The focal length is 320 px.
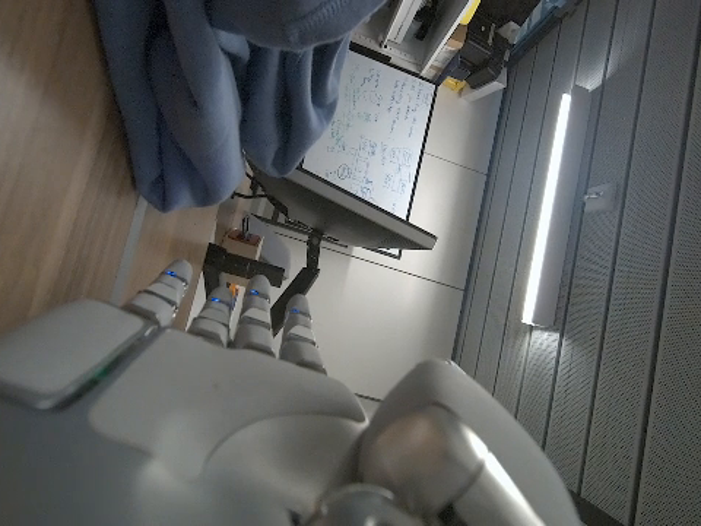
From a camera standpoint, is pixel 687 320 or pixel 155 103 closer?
pixel 155 103

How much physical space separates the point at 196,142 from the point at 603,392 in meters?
1.796

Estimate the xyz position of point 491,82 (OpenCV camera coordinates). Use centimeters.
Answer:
(89.5, -107.2, 220.5)

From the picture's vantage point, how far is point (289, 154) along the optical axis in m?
0.302

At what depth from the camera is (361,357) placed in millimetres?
2325

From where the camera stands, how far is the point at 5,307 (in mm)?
130

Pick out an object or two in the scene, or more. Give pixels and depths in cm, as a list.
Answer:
- hoodie (227,88): 19.4 cm

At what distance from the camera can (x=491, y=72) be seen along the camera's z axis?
2136mm

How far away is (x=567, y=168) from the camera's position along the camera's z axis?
1.789 metres

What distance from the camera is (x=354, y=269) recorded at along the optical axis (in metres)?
2.345

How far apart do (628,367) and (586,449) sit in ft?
1.215

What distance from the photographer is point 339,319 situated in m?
2.307

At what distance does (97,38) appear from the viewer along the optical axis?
154 millimetres

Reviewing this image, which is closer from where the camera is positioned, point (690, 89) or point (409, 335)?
point (690, 89)

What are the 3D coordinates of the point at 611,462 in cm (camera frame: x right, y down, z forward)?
(102.2, 73.1, 136.2)

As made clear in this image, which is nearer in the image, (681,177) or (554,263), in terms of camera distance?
(681,177)

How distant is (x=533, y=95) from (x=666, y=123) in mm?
907

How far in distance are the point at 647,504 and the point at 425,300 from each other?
4.665ft
